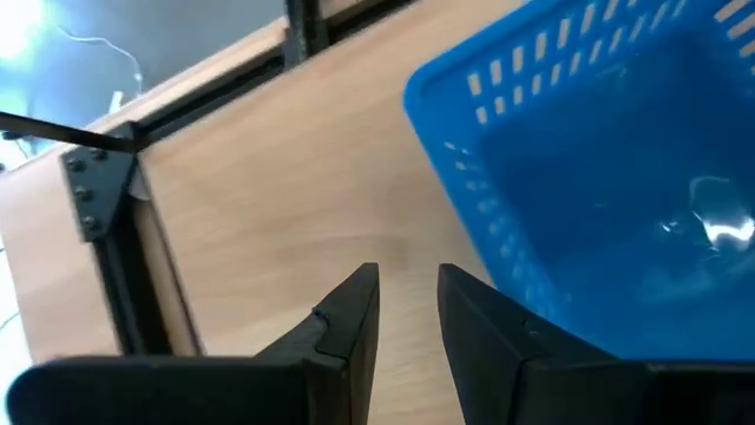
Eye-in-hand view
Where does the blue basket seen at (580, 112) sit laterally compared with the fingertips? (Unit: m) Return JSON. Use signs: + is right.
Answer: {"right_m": 0.088}
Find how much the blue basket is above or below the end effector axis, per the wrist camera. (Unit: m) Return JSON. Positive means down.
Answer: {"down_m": -0.040}
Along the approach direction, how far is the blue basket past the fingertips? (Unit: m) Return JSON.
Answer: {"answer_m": 0.096}
